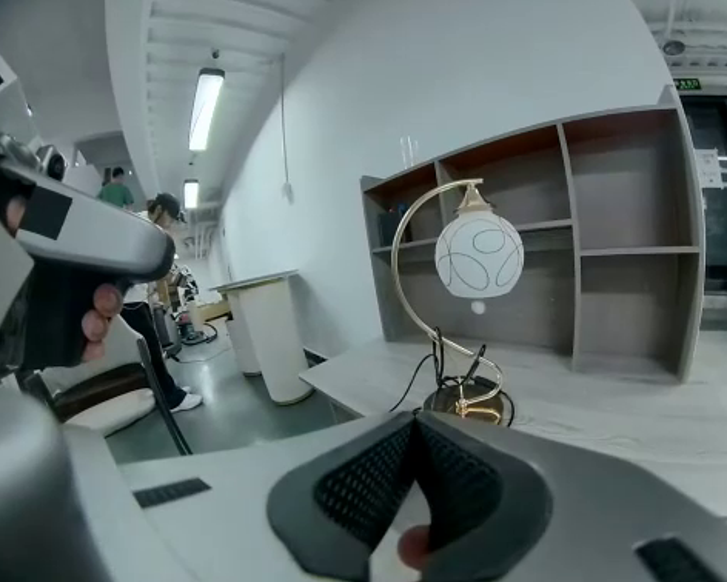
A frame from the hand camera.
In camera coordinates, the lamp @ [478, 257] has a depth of 24.7 centimetres.
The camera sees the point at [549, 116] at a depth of 36.6 centimetres.
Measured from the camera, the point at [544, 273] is 46.1 centimetres away.
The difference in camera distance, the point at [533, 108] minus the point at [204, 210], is -390.1 centimetres.
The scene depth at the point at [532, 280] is 49.0 centimetres.
